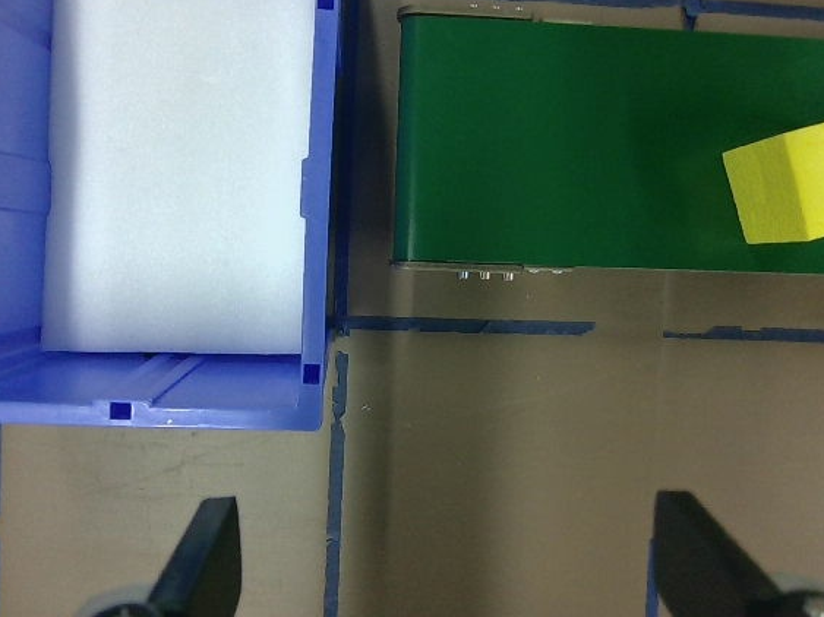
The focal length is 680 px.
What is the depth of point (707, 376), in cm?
49.8
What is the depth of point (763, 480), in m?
0.503
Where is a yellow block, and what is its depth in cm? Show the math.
Position in the image: (792, 177)
Edges: (786, 133), (815, 238)
Apparent span = sqrt((815 - 786)**2 + (238 - 133)**2) = 109 px
Physical span ~ 6.0 cm
Depth = focal length * physical span / apparent span = 680 * 6.0 / 109 = 37.4 cm
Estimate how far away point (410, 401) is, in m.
0.490
